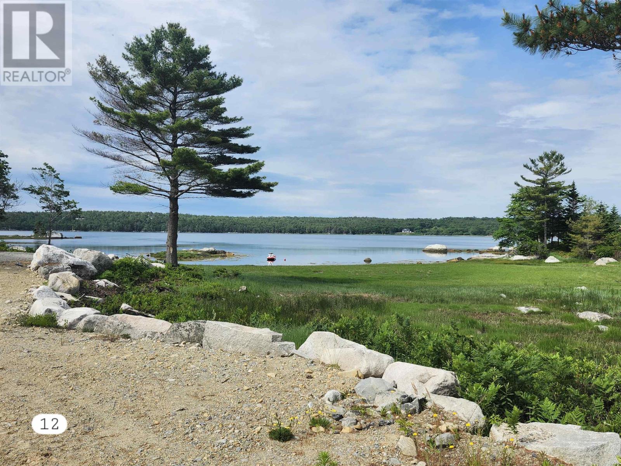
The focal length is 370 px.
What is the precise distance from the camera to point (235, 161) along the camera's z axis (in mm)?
24125

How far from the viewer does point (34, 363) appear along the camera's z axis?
574 centimetres

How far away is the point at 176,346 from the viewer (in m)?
6.95

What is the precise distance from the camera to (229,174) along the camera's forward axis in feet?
67.8

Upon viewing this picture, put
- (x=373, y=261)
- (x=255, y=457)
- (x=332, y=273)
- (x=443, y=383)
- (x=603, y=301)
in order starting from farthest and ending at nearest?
(x=373, y=261) > (x=332, y=273) > (x=603, y=301) > (x=443, y=383) > (x=255, y=457)

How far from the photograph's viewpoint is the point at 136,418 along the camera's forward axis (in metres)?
4.21

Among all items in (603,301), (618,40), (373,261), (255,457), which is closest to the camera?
(255,457)

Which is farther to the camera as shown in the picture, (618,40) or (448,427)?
(618,40)

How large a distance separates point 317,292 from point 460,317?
630 centimetres

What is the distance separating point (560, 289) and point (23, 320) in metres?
20.0

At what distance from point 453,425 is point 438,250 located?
7474 cm

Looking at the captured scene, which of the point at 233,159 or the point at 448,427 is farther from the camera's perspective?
the point at 233,159

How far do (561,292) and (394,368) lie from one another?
48.0 feet

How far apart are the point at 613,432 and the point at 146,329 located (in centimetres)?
747

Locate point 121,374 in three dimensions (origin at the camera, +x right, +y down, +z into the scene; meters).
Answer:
(-2.79, 2.09, 5.46)

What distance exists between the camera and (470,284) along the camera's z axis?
2108 cm

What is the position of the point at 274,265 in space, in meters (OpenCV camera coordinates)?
(-3.44, 3.10, 35.50)

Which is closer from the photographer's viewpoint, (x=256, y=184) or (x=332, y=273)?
(x=256, y=184)

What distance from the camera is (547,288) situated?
18.1 m

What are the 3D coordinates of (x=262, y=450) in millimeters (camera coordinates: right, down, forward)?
(-461, 2111, 3600)

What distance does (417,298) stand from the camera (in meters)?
14.6

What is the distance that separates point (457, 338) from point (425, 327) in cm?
296

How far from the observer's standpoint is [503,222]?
59.2 m
